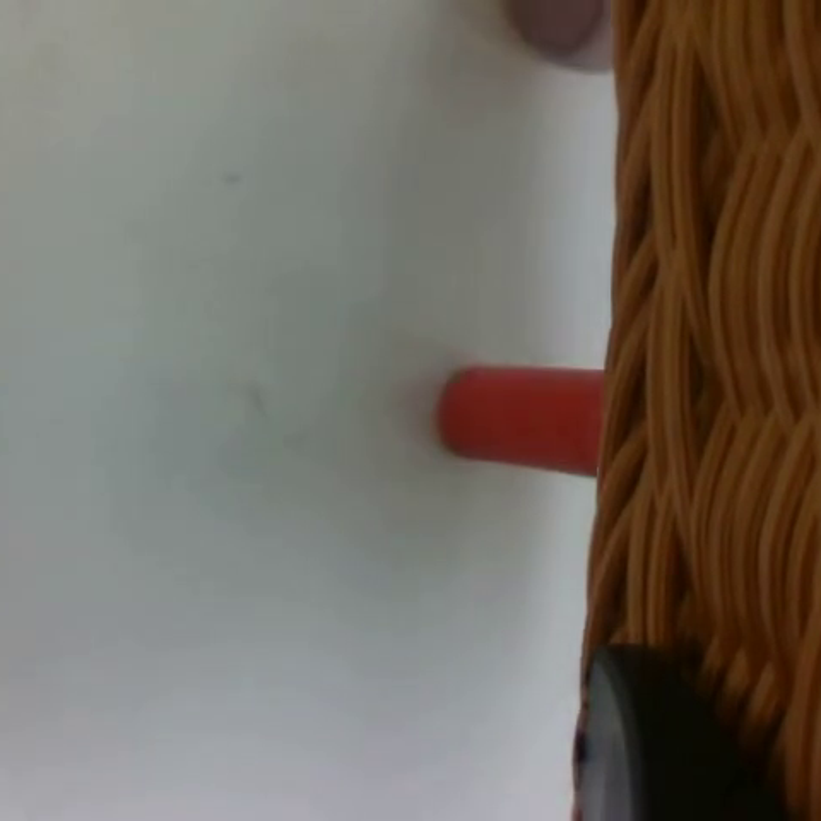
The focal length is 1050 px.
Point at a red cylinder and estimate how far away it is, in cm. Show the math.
Location: (534, 418)
Edges: (516, 463), (522, 368)
Apparent size = sqrt((522 - 516)**2 + (463 - 368)**2) = 95 px
Actual size ~ 2.7 cm
Depth = focal length * actual size / apparent size = 1050 * 2.7 / 95 = 29.8 cm
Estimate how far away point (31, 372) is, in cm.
25.1
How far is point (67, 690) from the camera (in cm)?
26.0
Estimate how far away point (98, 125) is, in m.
0.257
